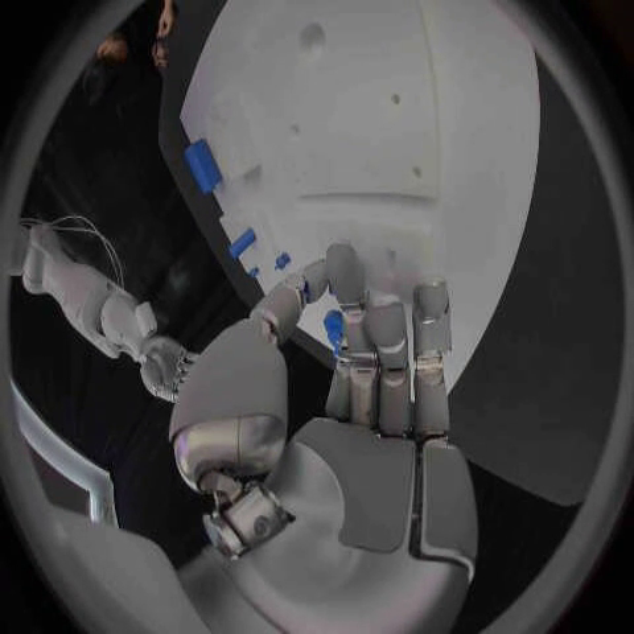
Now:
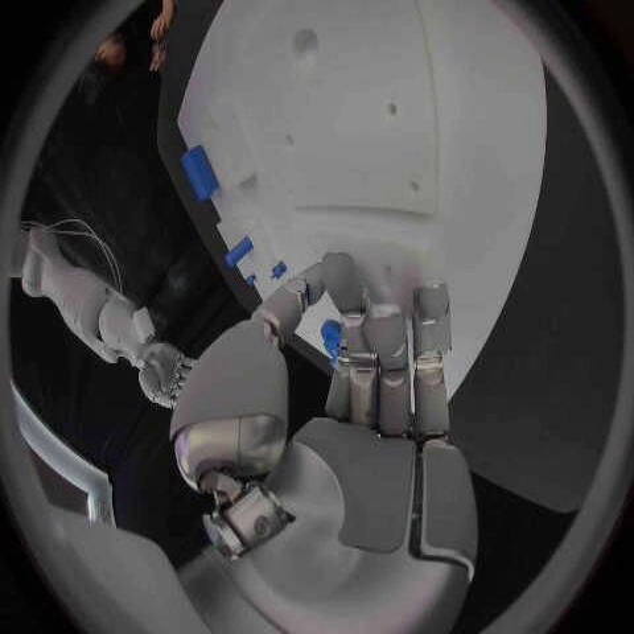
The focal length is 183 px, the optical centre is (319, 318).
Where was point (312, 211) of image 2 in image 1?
[316, 201]
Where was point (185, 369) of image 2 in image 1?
[187, 363]
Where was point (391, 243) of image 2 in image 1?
[394, 230]
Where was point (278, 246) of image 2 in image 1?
[281, 237]
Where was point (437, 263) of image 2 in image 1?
[439, 249]
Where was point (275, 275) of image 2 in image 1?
[278, 266]
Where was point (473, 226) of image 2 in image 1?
[473, 211]
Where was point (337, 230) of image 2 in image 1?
[341, 218]
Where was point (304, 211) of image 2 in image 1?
[308, 201]
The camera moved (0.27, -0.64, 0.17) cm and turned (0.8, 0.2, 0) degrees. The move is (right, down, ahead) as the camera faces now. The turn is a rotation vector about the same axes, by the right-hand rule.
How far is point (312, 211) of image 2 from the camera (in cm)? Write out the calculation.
In image 1: (316, 201)
Lens distortion: too large to triangulate
Depth by eye ≈ 13.6 cm
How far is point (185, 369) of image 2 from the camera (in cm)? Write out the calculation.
In image 1: (187, 363)
Lens distortion: too large to triangulate
Depth by eye ≈ 33.8 cm
